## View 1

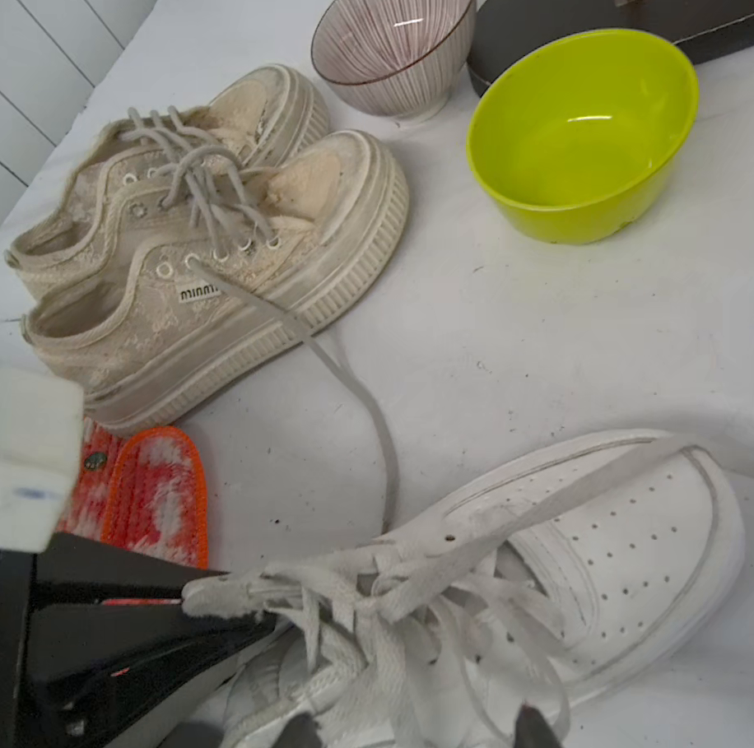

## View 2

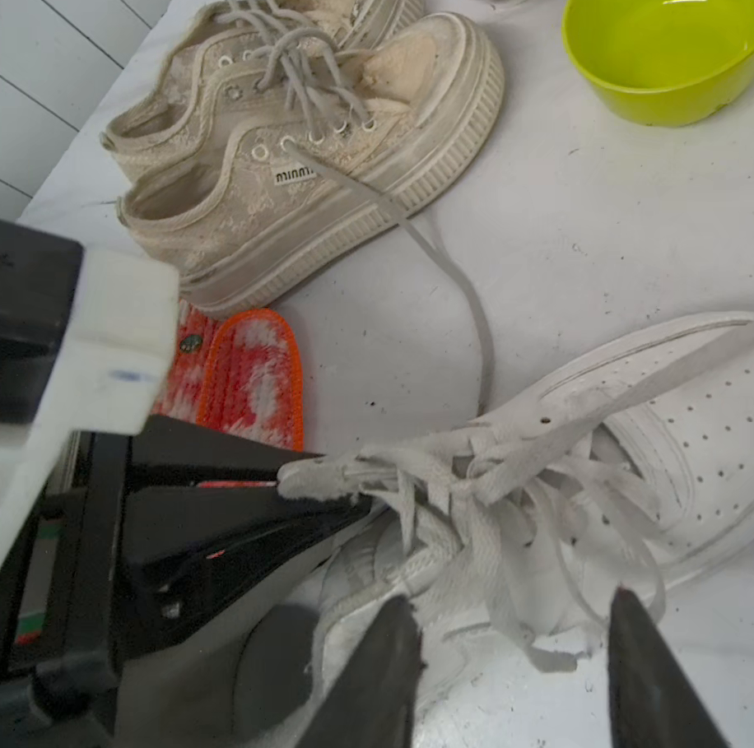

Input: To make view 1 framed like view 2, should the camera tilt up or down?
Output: down
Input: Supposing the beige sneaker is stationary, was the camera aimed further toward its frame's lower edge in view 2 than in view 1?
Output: yes
